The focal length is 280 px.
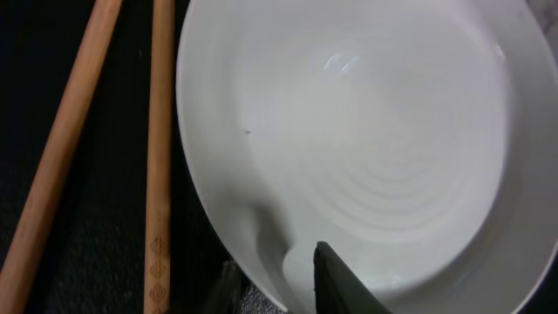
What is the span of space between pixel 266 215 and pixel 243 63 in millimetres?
61

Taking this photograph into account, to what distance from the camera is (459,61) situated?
0.504 ft

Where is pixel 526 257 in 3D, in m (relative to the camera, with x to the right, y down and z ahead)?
(0.111, 0.045, 0.126)

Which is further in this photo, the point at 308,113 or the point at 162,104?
the point at 308,113

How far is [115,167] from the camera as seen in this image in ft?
0.31

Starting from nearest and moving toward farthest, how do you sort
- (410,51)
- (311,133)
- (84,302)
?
(84,302)
(311,133)
(410,51)

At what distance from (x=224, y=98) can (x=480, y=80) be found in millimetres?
143

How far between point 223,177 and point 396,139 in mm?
84

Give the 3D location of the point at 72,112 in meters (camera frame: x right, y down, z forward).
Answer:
(-0.067, -0.015, 0.091)

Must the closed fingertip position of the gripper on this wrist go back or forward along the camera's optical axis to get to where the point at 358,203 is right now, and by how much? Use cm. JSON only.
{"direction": "forward", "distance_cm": 2.8}

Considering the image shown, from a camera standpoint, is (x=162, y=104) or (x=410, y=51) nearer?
(x=162, y=104)

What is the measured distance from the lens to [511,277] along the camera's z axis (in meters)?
0.12

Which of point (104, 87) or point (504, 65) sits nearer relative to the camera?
point (104, 87)

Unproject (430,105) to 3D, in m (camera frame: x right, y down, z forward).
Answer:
(0.076, -0.026, 0.143)

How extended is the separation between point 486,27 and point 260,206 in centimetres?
16.5

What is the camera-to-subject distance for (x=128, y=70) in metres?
0.10

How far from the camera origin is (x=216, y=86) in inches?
4.15

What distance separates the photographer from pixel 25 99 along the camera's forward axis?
0.297ft

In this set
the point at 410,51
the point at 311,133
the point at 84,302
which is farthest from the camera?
the point at 410,51

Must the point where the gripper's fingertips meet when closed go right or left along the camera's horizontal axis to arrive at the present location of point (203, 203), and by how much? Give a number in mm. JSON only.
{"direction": "left", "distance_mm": 24}

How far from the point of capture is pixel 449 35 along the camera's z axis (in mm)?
154

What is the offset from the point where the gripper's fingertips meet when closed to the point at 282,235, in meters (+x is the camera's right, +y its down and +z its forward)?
(0.002, -0.003, 0.015)

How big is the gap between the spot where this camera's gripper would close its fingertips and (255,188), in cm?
2.7

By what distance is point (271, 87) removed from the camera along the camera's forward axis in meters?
0.12

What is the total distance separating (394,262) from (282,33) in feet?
0.36

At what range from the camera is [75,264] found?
0.09 m
